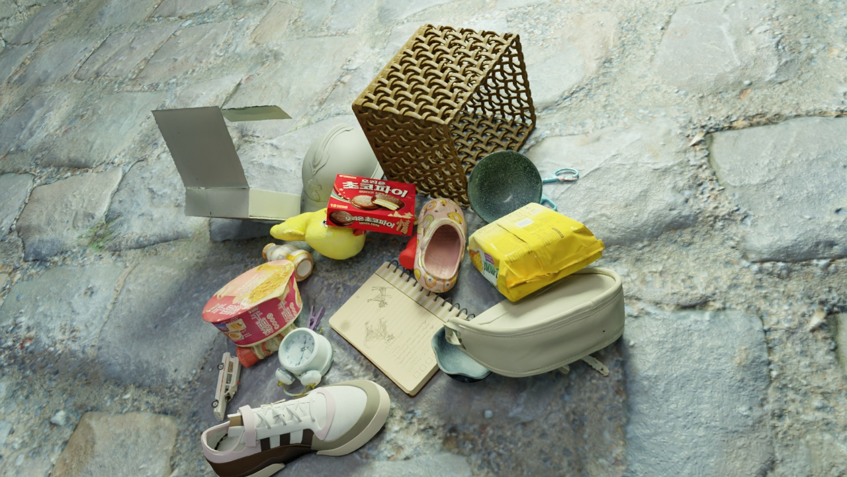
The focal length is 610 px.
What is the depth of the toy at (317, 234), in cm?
115.4
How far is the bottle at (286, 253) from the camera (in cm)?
117.0
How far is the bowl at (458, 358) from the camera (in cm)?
92.2
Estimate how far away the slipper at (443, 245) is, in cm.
104.9
